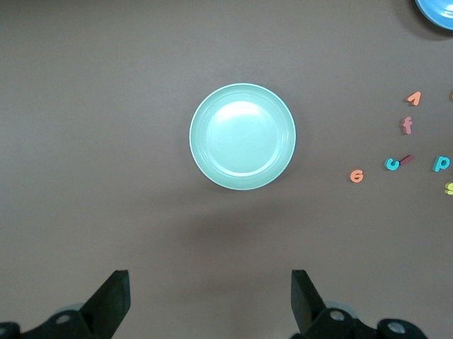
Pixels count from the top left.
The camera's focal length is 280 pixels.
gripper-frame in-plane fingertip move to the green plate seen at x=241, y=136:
right by 1 inch and up by 4 inches
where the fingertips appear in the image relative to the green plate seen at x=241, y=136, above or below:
below
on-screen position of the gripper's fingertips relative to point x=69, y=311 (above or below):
above
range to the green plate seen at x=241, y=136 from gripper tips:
15 inches
